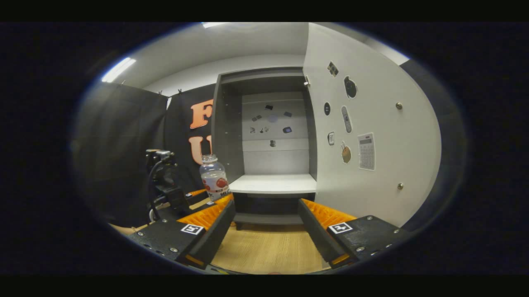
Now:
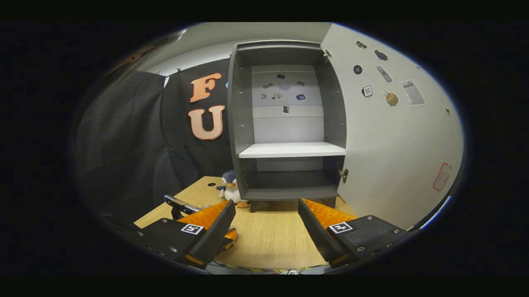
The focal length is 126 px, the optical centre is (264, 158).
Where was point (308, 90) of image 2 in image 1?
[295, 122]
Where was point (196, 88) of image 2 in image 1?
[195, 114]
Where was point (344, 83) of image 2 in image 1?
[317, 123]
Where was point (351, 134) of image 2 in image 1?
[319, 175]
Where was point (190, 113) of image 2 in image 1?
[190, 139]
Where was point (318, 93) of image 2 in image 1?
[305, 124]
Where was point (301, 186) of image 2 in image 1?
[279, 215]
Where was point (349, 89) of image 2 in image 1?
[320, 131]
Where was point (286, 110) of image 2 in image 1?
[272, 144]
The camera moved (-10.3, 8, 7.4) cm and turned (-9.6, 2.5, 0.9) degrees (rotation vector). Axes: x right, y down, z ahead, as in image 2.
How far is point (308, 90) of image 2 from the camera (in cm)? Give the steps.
Match in image 1: (295, 122)
Lens distortion: too large to triangulate
Depth by eye ≈ 56.6 cm
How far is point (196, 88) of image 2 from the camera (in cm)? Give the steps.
Match in image 1: (195, 114)
Lens distortion: too large to triangulate
Depth by eye ≈ 75.8 cm
